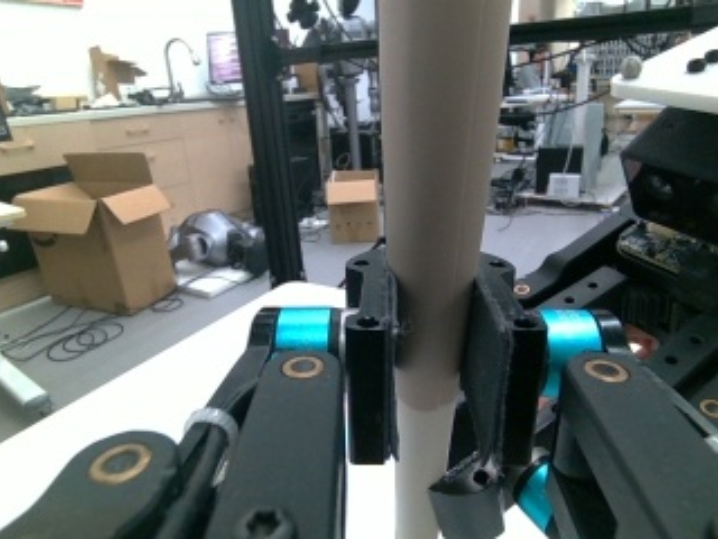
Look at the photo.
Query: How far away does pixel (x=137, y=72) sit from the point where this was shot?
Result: About 3.10 m
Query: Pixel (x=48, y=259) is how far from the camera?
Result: About 2.24 m
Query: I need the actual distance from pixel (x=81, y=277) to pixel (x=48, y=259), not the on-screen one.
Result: About 0.20 m
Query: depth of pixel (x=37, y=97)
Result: About 2.64 m
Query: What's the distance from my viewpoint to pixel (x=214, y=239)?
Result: About 2.47 m
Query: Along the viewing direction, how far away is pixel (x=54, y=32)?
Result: About 2.76 m
